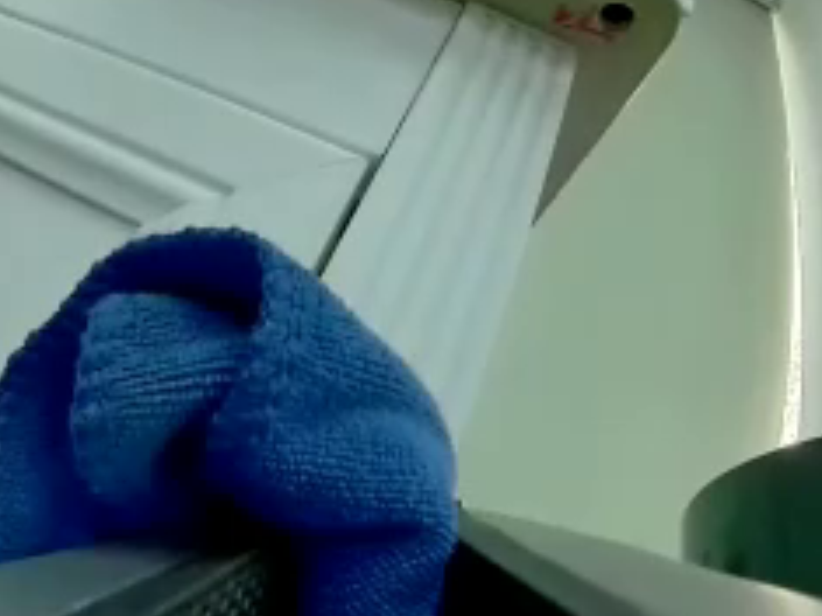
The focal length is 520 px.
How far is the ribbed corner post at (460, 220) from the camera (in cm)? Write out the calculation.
Actual span ≈ 5.3 cm
Edge pixels: (364, 189), (527, 243)
Span in the image = √((527 - 364)² + (243 - 189)²) = 172 px
Distance from the camera = focal length · actual span / span in the image = 520 · 5.3 / 172 = 16.0 cm
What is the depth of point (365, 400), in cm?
8.1
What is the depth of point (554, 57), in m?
0.201
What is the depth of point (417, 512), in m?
0.080
